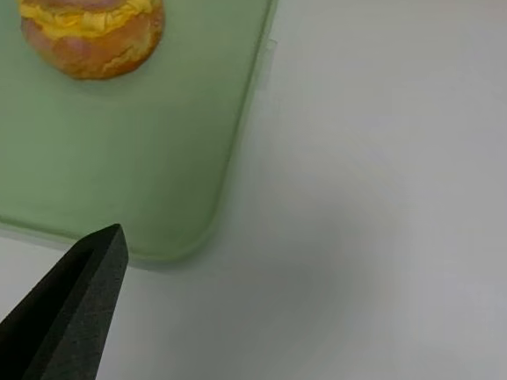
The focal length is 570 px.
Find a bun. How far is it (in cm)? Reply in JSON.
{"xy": [91, 9], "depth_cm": 27.0}
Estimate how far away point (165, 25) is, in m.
0.32
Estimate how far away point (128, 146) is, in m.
0.31
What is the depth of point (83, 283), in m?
0.10
